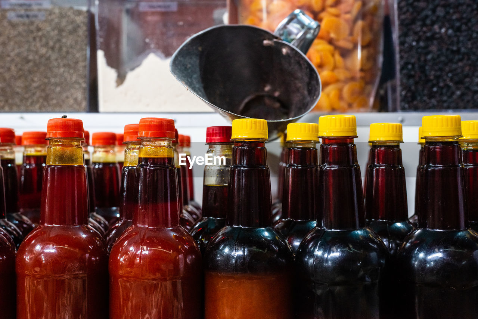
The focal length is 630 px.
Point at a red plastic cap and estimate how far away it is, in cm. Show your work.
Position in the image: (65, 128)
Opposite edges: (46, 128), (83, 128)
Span in pixels = 83 − 46 = 37 px
True span ≈ 2.9 cm
Distance = focal length × true span ÷ span in pixels = 630 × 2.9 ÷ 37 = 49.4 cm
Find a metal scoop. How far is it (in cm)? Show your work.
Position in the image: (253, 71)
Opposite edges: (170, 65), (319, 77)
Span in pixels = √((319 − 170)² + (77 − 65)²) = 149 px
True span ≈ 16.0 cm
Distance = focal length × true span ÷ span in pixels = 630 × 16.0 ÷ 149 = 67.7 cm
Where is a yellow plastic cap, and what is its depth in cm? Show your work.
Position in the image: (441, 126)
Opposite edges: (421, 126), (461, 124)
Span in pixels = √((461 − 421)² + (126 − 124)²) = 40 px
True span ≈ 3.0 cm
Distance = focal length × true span ÷ span in pixels = 630 × 3.0 ÷ 40 = 47.2 cm
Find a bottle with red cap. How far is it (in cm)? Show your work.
Position in the image: (214, 185)
Opposite edges: (203, 253), (223, 126)
Span in pixels = √((223 − 203)² + (253 − 126)²) = 129 px
True span ≈ 11.8 cm
Distance = focal length × true span ÷ span in pixels = 630 × 11.8 ÷ 129 = 57.6 cm
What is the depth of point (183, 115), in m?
0.828
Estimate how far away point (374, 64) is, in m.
0.847
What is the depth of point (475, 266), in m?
0.476
